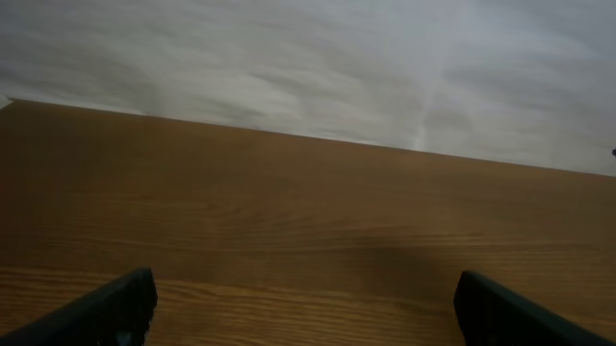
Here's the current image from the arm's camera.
Operator: How far away does point <346, 224> sit from the point where this was shot? Measure in centimeters. Answer in a sentence.
Robot: The distance between the lens and point <346, 224> is 41.2 cm.
Operator: Point <128, 56> nearer to the lens than point <509, 225>?
Robot: no
Operator: What margin of depth does point <363, 94> have over point <251, 242>? Measure in centimeters. Answer in a sentence.
Robot: The distance from the camera to point <363, 94> exceeds that to point <251, 242> by 24.9 cm.
Operator: Find the distance between point <270, 49> and the camera. Measure in centimeters. Answer in a sentence.
Robot: Point <270, 49> lies at roughly 56.4 cm from the camera.
Operator: Can you tell how far point <336, 148> is from the camera? Measure in centimeters. Answer in a sentence.
Robot: The scene depth at point <336, 148> is 61.9 cm.
